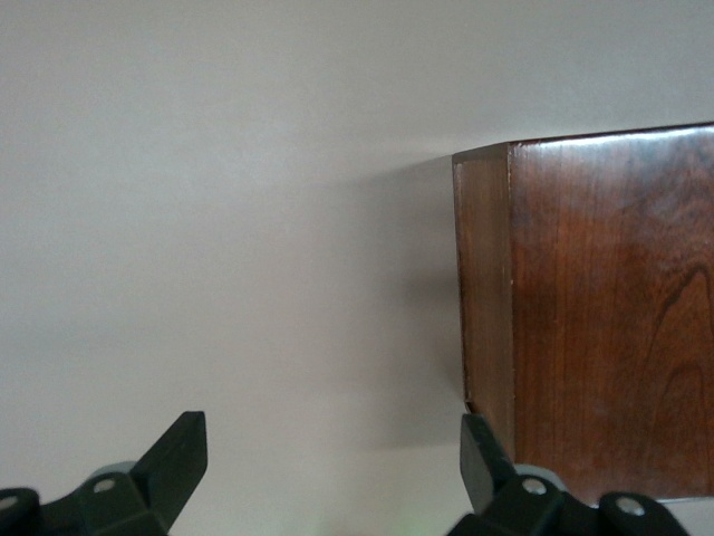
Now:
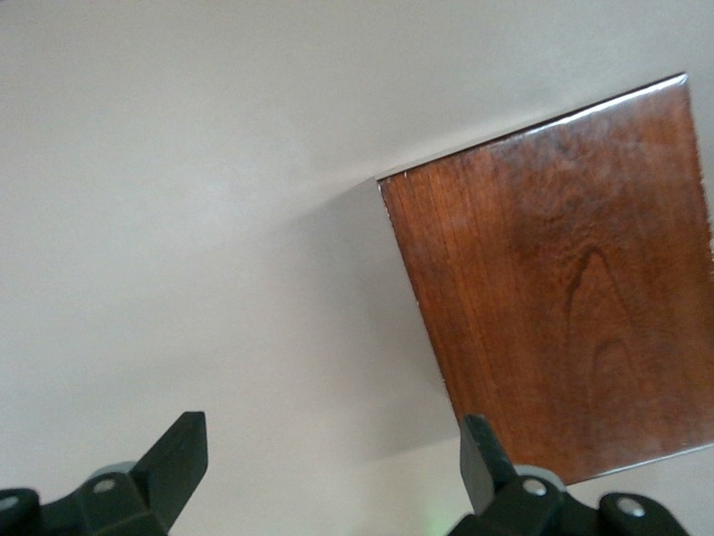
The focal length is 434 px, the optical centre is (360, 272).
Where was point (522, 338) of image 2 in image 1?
[604, 344]
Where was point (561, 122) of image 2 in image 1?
[708, 130]
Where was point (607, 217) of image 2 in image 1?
out of view
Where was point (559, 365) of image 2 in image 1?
[632, 380]
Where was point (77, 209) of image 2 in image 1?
[123, 109]
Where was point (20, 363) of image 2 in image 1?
[8, 264]
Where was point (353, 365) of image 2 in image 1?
[375, 346]
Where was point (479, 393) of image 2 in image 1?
[545, 392]
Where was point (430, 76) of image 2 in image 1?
[532, 68]
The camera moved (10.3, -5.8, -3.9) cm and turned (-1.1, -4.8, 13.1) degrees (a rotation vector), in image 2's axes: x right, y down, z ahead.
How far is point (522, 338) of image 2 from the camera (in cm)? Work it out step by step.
In image 1: (604, 344)
Lens distortion: small
Without the rotation = (604, 344) rotated by (1.1, 4.8, -13.1) degrees = (663, 275)
Disparity in x = 663 - 522 = 141 px
Pixels from centre = 663 - 360 = 303 px
Depth = (focal length * move right - pixels from centre * move ahead) / disparity = (434 * 10.3 - 303 * (-3.9)) / 141 = (4470.2 - (-1181.7)) / 141 = 5651.9 / 141 = 40.1 cm
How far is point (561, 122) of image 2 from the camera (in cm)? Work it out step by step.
In image 1: (708, 130)
Lens distortion: small
Without the rotation = (708, 130) rotated by (1.1, 4.8, -13.1) degrees = (728, 24)
Disparity in x = 728 - 561 = 167 px
Pixels from centre = 728 - 360 = 368 px
Depth = (focal length * move right - pixels from centre * move ahead) / disparity = (434 * 10.3 - 368 * (-3.9)) / 167 = (4470.2 - (-1435.2)) / 167 = 5905.4 / 167 = 35.4 cm
